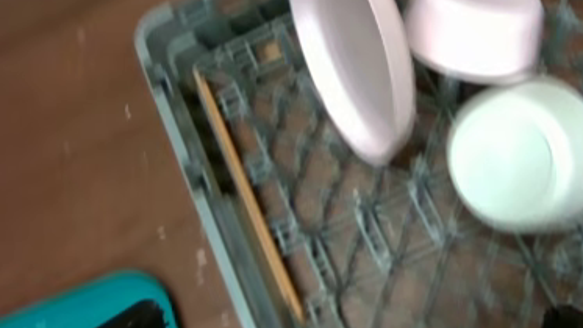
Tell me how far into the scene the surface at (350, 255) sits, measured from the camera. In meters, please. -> About 0.451 meters
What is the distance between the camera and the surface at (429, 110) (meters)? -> About 0.461 meters
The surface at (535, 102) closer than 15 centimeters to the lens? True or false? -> False
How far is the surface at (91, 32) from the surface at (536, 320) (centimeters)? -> About 53.7 centimeters
